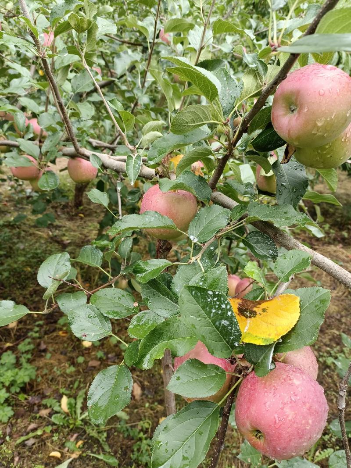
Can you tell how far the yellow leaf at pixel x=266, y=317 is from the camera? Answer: 376 mm
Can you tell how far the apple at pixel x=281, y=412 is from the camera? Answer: 381 mm
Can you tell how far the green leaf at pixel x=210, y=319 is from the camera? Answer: 353 mm
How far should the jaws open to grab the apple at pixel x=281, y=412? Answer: 81 mm
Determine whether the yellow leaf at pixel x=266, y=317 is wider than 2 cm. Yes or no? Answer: yes
